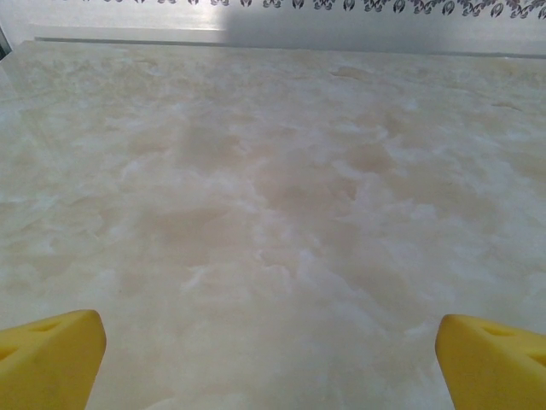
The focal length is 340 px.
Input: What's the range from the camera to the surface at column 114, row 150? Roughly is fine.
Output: Close to 25 cm.
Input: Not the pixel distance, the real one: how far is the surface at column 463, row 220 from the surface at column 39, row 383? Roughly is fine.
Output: Somewhere around 23 cm.
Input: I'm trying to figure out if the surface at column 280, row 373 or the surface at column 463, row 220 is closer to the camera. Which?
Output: The surface at column 280, row 373 is closer.
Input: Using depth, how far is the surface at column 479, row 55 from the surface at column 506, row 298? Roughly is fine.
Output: Looks like 36 cm.
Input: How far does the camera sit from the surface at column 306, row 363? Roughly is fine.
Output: It's 15 cm away.
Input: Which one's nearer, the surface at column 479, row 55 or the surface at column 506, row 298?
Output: The surface at column 506, row 298 is nearer.
